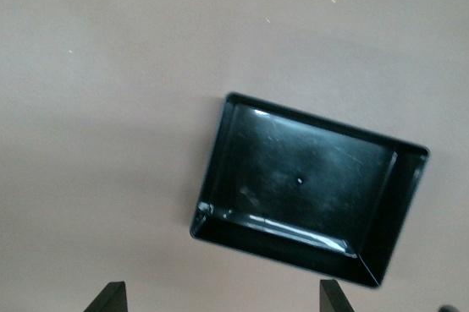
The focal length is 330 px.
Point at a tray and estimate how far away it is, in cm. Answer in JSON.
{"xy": [306, 190], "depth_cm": 60.7}
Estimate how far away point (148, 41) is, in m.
0.587
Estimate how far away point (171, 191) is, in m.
0.624
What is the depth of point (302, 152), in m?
0.597
